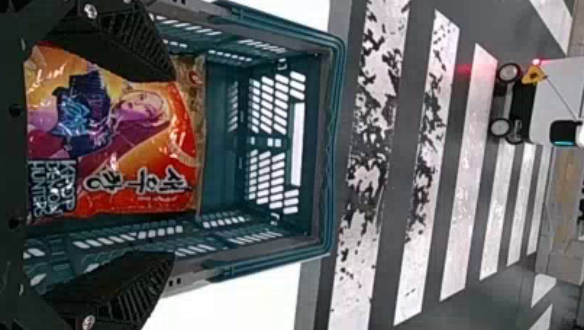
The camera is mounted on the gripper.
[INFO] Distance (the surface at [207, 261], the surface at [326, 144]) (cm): 15
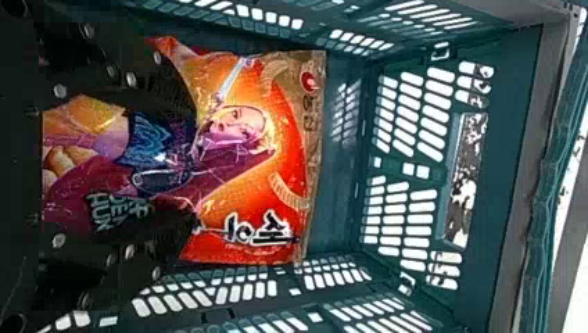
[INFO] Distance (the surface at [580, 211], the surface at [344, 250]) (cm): 256
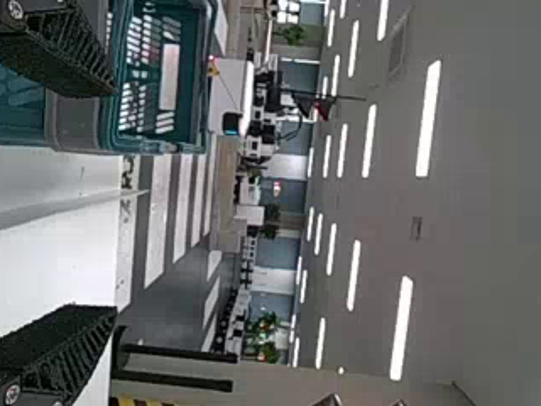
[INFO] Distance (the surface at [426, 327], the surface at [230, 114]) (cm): 287
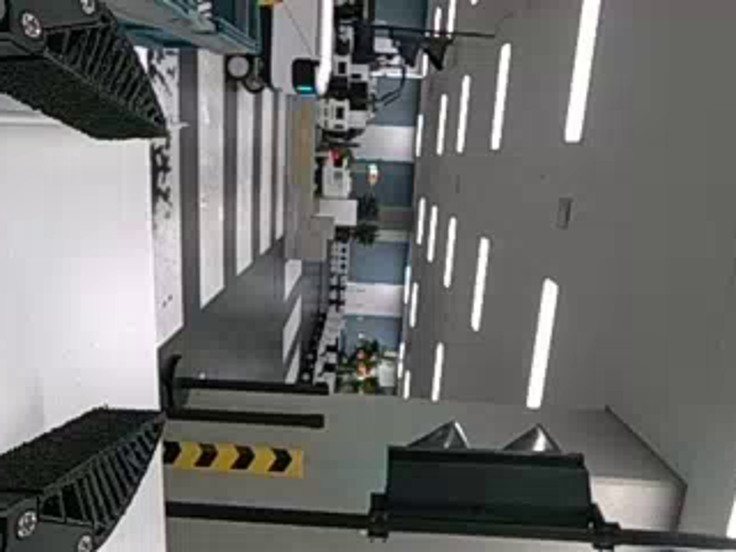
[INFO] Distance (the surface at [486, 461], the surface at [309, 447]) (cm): 111
